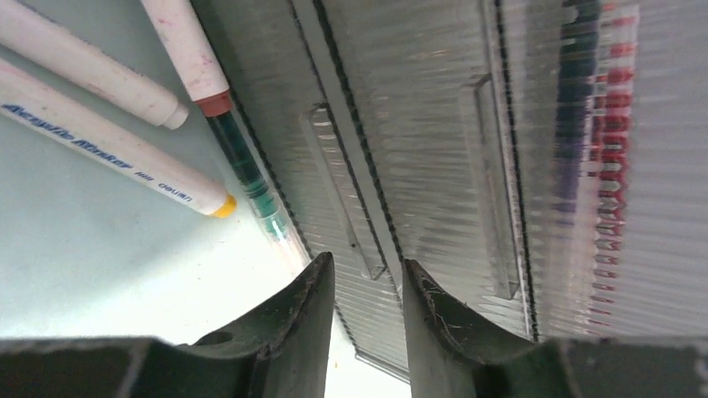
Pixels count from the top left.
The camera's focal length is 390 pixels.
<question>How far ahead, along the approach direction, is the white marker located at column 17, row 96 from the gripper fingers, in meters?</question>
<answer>Approx. 0.007 meters</answer>
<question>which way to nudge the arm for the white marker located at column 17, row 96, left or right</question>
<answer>Left</answer>
